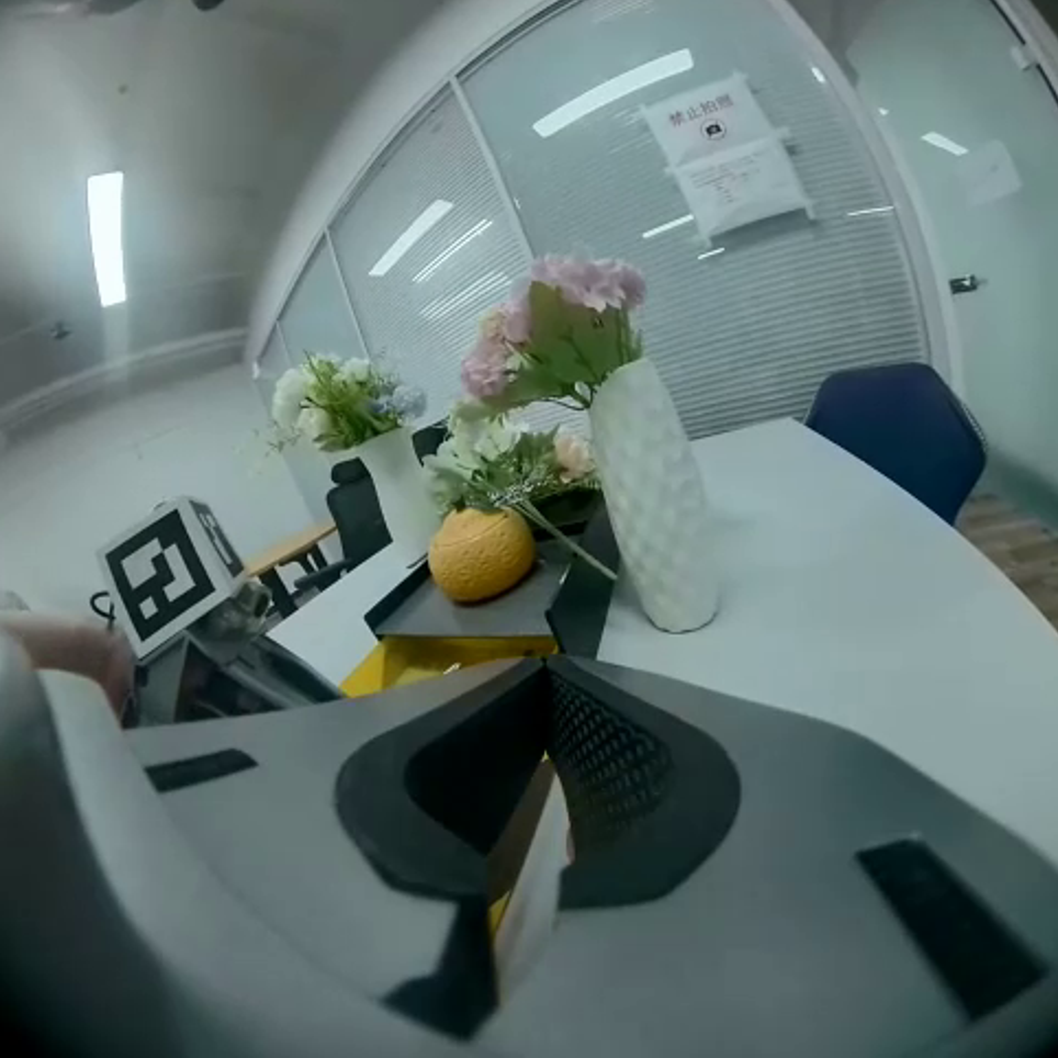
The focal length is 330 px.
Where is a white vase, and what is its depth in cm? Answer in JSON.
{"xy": [653, 486], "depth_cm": 20.6}
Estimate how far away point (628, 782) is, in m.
0.06
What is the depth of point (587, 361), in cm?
20.6
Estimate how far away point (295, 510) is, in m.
3.10
